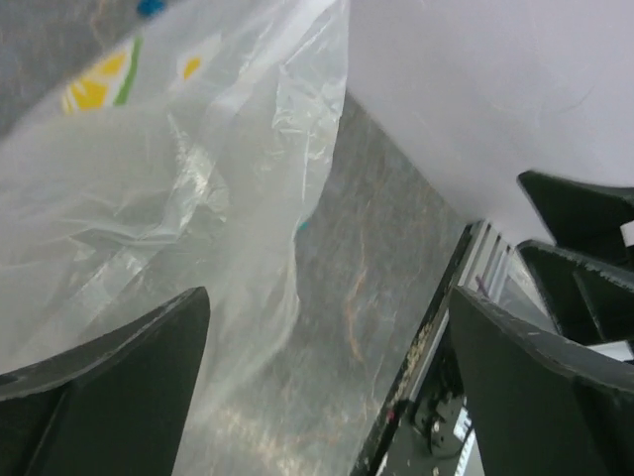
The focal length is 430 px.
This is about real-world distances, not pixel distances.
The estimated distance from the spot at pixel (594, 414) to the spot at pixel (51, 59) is 0.552 m.
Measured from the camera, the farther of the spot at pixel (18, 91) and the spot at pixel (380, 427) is the spot at pixel (380, 427).
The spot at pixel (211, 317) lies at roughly 0.462 m from the camera.
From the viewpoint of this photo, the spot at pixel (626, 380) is 0.067 m away.
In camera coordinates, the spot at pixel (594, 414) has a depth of 0.064 m.
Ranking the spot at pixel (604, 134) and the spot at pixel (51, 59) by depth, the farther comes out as the spot at pixel (604, 134).
